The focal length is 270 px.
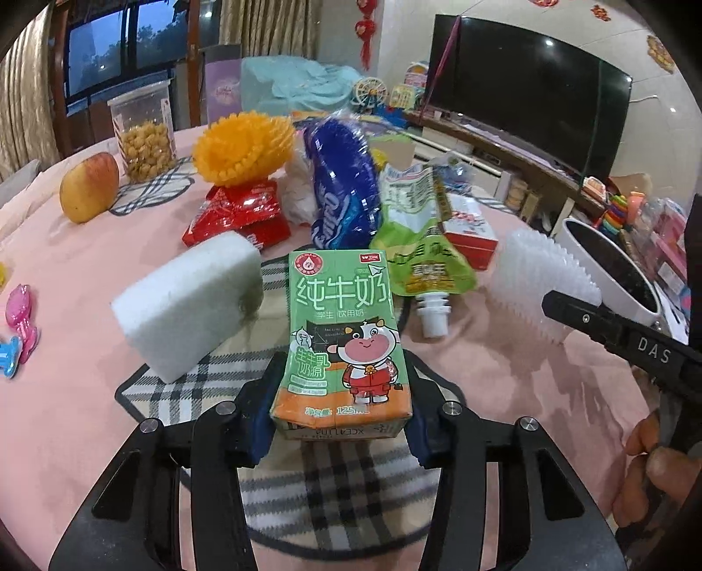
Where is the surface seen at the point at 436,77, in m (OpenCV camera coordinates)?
(0.563, -1.210, 1.122)

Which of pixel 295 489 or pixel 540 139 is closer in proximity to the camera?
pixel 295 489

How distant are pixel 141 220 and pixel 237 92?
27.6 cm

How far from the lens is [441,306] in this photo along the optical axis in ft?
0.504

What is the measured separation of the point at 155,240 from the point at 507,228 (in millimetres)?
374

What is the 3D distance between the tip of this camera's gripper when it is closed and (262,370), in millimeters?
40

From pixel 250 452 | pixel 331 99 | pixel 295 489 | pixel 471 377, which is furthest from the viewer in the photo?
pixel 331 99

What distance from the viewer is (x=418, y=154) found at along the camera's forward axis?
142.1 cm

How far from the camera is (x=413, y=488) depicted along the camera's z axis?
0.305 ft

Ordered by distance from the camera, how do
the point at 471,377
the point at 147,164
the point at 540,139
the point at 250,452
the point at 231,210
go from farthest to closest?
the point at 540,139
the point at 147,164
the point at 231,210
the point at 471,377
the point at 250,452

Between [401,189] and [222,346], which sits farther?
[401,189]

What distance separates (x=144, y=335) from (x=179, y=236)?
144 mm

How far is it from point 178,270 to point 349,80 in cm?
207.9

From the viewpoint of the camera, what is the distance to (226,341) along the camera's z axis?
0.143 metres

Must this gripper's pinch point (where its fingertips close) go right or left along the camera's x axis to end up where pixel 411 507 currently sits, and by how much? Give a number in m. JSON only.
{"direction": "right", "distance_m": 0.032}

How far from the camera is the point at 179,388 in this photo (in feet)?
0.379

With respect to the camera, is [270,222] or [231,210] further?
[270,222]

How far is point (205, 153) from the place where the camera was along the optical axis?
0.144 meters

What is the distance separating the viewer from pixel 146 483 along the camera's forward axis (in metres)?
0.041

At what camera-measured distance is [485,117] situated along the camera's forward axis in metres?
1.147

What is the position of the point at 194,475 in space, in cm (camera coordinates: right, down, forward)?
(-3.4, 4.4, 4.6)

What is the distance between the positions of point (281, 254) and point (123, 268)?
0.138m

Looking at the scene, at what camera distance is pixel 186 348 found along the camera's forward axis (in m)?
0.117

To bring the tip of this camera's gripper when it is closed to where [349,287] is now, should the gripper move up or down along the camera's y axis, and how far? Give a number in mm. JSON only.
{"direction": "up", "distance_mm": 36}

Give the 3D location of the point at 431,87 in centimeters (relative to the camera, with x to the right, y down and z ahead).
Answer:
(53.6, -116.3, 117.3)

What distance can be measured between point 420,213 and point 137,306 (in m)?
0.173

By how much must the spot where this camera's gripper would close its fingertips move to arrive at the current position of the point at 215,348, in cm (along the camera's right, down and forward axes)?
(-6.8, -0.2, 0.8)
